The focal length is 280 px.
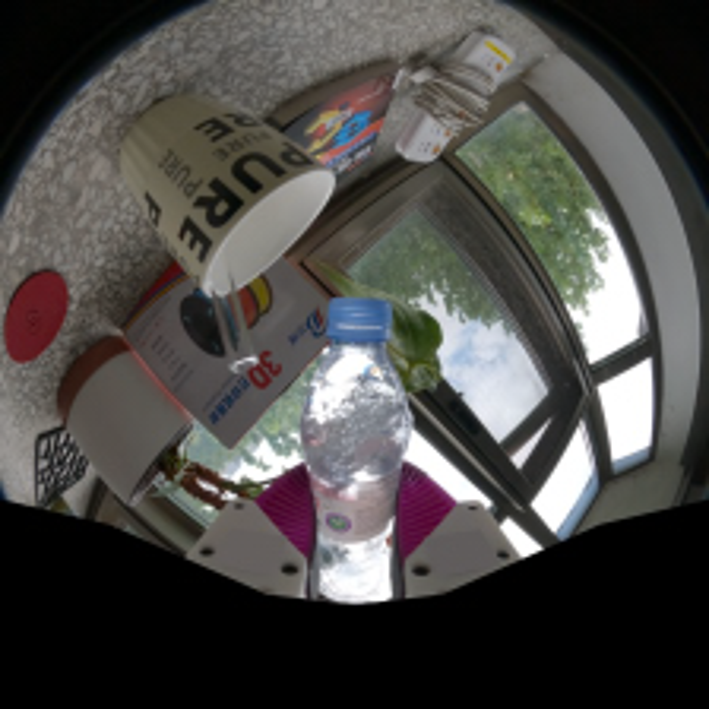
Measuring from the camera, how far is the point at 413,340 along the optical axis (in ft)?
0.976

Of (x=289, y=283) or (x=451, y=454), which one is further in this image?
(x=451, y=454)

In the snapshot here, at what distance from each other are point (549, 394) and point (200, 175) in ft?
3.684

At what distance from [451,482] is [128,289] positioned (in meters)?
0.912

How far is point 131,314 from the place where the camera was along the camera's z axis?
249 mm

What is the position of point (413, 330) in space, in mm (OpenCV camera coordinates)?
(62, -24, 291)

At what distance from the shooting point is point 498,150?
0.605 metres

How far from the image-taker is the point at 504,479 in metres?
0.693

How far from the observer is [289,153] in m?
0.092

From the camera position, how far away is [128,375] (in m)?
0.227

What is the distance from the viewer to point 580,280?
71.0 centimetres

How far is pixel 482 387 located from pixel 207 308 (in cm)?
74.0

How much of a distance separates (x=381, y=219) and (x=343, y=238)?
0.345ft

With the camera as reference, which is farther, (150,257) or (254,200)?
(150,257)

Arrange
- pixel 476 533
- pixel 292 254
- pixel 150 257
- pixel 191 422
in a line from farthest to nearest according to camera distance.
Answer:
1. pixel 292 254
2. pixel 191 422
3. pixel 150 257
4. pixel 476 533

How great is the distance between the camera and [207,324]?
274mm

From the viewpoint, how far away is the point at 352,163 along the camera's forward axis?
0.391m

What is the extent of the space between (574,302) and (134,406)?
122.2cm

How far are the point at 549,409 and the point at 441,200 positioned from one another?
83.8 cm

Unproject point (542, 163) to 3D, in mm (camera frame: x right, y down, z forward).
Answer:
(590, -598, 538)

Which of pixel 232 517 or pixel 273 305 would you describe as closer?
pixel 232 517

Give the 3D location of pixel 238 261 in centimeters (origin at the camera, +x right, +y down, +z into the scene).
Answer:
(-5.8, -4.6, 12.5)

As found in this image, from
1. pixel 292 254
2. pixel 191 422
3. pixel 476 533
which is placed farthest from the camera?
pixel 292 254
